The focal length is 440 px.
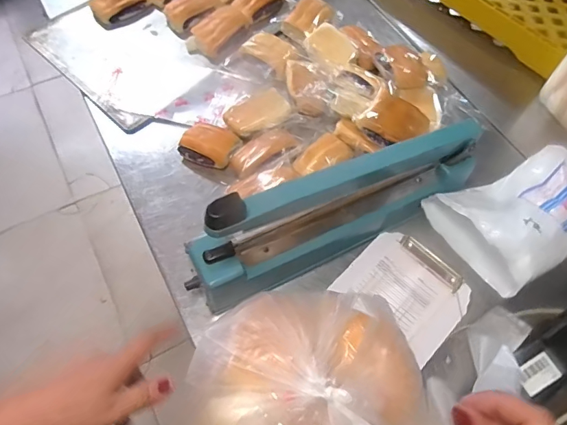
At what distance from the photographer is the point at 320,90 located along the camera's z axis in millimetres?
727

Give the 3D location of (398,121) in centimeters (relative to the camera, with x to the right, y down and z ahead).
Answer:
(17.8, -14.0, 66.9)

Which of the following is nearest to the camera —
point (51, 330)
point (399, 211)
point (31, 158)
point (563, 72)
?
point (399, 211)

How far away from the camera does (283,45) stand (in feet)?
2.555

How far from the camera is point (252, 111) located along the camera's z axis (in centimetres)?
71.1

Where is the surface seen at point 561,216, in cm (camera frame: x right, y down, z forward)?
(36.9, 0.5, 57.6)

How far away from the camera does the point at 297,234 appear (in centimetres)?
56.1

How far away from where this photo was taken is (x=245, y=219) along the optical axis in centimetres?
45.3

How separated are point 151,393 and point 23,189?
1.498 meters

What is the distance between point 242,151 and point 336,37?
27.8 centimetres

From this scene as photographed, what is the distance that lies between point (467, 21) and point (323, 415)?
84.0cm

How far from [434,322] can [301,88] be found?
16.57 inches

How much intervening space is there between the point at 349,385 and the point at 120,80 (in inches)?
25.45

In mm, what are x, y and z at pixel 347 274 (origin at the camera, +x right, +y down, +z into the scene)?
(90, 86, 617)

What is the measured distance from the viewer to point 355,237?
2.062 ft

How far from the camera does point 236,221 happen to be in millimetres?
444

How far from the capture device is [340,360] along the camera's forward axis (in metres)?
0.382

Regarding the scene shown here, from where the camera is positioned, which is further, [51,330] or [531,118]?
[51,330]

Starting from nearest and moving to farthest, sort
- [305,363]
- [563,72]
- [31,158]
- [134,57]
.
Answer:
[305,363] < [563,72] < [134,57] < [31,158]

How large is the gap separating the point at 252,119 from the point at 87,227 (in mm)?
929

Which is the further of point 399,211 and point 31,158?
point 31,158

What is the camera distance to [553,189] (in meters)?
0.613

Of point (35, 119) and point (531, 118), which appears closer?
point (531, 118)
